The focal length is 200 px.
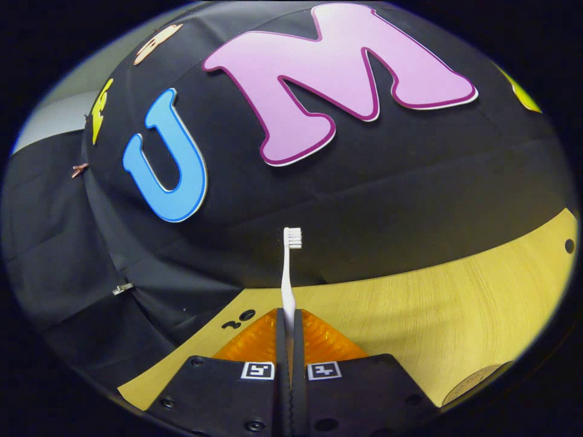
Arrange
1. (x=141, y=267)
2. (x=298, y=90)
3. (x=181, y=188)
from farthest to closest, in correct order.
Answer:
(x=141, y=267) > (x=181, y=188) > (x=298, y=90)

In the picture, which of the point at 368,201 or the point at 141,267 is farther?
the point at 141,267

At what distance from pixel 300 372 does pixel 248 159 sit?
0.313 metres

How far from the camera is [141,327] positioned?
566 mm

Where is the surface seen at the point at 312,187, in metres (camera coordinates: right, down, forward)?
(0.033, -0.056, 0.303)

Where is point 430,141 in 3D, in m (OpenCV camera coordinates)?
(0.200, -0.125, 0.204)

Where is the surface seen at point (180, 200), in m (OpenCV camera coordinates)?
(-0.250, -0.048, 0.390)

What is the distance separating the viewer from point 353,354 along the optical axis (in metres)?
0.070

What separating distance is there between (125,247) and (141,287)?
0.715ft

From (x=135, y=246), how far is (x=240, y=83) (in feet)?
2.426

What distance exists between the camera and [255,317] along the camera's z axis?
1.454ft

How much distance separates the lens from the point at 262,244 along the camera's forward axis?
419 millimetres

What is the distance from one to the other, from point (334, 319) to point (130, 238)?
761 millimetres

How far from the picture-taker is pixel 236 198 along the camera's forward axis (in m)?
0.356

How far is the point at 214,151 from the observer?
0.306 meters

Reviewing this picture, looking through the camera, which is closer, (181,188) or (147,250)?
(181,188)

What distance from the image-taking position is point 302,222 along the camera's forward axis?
0.352 metres

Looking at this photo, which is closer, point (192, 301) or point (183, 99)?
point (183, 99)

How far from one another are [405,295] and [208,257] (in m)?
0.506

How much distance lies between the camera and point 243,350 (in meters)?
0.076

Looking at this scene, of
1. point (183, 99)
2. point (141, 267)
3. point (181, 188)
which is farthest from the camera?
point (141, 267)

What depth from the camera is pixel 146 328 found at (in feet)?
1.920

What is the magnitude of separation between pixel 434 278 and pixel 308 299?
0.296 metres
